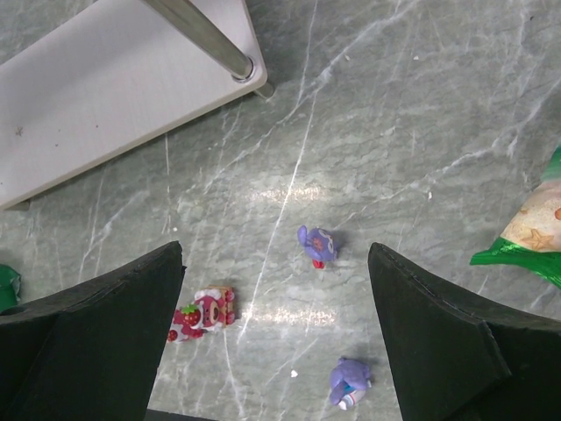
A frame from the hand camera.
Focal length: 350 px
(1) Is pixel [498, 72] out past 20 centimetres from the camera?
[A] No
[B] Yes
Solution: [B] Yes
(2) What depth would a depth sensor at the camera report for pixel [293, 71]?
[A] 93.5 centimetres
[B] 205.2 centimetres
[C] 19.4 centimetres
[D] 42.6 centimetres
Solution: [D] 42.6 centimetres
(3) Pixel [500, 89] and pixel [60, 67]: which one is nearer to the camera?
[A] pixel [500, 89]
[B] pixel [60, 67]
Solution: [A] pixel [500, 89]
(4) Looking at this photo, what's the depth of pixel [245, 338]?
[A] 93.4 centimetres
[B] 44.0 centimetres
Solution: [B] 44.0 centimetres
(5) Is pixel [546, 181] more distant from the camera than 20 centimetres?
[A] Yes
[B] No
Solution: [A] Yes
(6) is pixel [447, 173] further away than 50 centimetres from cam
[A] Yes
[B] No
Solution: [B] No
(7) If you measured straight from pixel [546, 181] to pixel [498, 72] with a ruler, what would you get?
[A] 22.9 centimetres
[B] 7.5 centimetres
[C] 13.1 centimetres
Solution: [C] 13.1 centimetres
